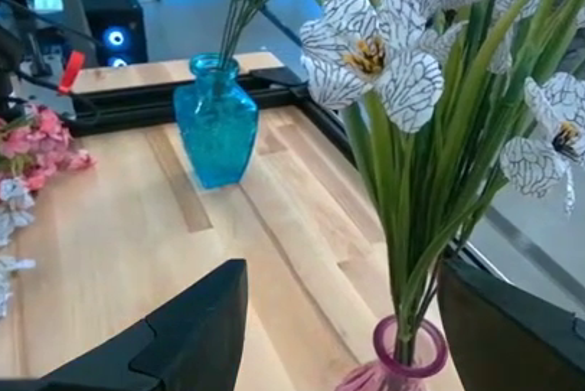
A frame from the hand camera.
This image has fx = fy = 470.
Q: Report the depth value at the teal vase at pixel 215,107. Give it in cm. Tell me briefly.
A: The teal vase at pixel 215,107 sits 44.3 cm from the camera.
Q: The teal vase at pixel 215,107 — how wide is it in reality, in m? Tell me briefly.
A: The true width of the teal vase at pixel 215,107 is 0.078 m.
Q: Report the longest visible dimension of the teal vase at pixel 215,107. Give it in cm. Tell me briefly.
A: The actual length of the teal vase at pixel 215,107 is close to 13.0 cm.
